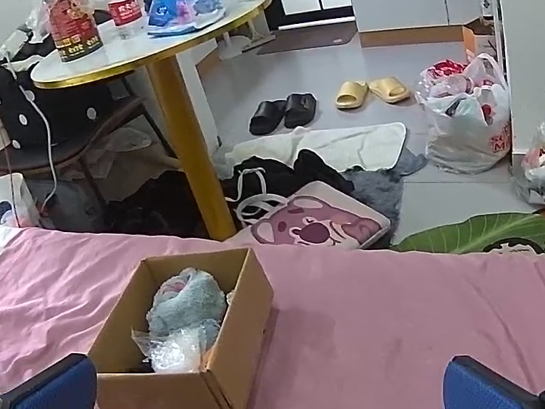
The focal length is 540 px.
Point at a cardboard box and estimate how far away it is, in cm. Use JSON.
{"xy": [184, 396], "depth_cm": 48.2}
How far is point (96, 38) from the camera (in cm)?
103.4
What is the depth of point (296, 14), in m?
3.183
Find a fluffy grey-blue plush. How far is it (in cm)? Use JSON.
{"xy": [184, 302], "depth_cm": 59.8}
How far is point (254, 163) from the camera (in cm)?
157.5
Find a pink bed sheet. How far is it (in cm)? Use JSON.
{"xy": [470, 309], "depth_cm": 55.3}
